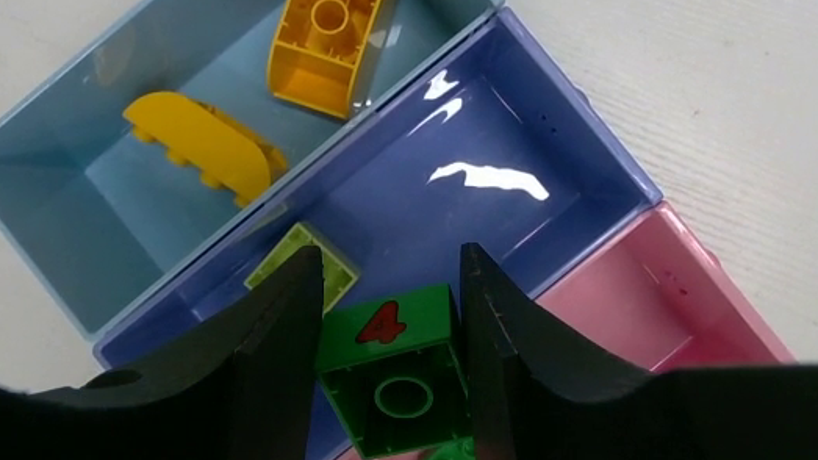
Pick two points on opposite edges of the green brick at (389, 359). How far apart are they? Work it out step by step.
Real size: about 3.4 cm
Opposite edges: (378, 300), (408, 449)
Size in pixels = sqrt((408 - 378)^2 + (449 - 300)^2) = 152 px
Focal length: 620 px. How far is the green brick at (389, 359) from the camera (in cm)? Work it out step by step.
Depth = focal length * real size / size in pixels = 620 * 3.4 / 152 = 13.9 cm
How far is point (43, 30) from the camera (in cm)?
26.6
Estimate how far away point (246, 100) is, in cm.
25.8
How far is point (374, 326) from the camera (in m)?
0.13
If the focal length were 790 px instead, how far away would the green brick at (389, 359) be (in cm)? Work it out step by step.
Depth = focal length * real size / size in pixels = 790 * 3.4 / 152 = 17.7 cm
